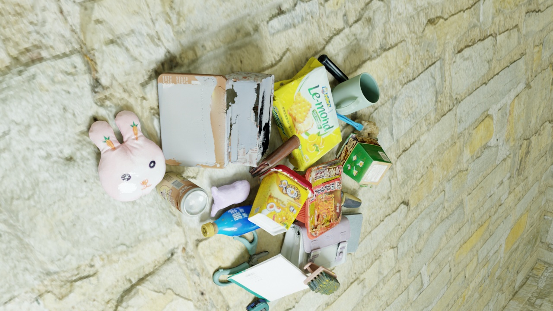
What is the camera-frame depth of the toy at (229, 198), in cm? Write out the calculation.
Edges: (211, 207), (250, 186)
True size across the line of sight ~ 9.9 cm
Size in pixels = sqrt((250 - 211)**2 + (207 - 186)**2) = 44 px
Focal length ~ 400 px
Distance = focal length * true size / size in pixels = 400 * 9.9 / 44 = 90.0 cm
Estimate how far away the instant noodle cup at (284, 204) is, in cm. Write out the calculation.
Edges: (296, 172), (259, 227)
True size across the line of sight ~ 14.8 cm
Size in pixels = sqrt((296 - 259)**2 + (227 - 172)**2) = 66 px
Distance = focal length * true size / size in pixels = 400 * 14.8 / 66 = 89.7 cm
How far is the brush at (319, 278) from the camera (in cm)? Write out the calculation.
Edges: (303, 267), (339, 285)
True size across the line of sight ~ 10.6 cm
Size in pixels = sqrt((339 - 303)**2 + (285 - 267)**2) = 40 px
Distance = focal length * true size / size in pixels = 400 * 10.6 / 40 = 106.0 cm
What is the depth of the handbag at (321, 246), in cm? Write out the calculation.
Edges: (280, 250), (348, 239)
True size across the line of sight ~ 19.2 cm
Size in pixels = sqrt((348 - 280)**2 + (250 - 239)**2) = 69 px
Distance = focal length * true size / size in pixels = 400 * 19.2 / 69 = 111.3 cm
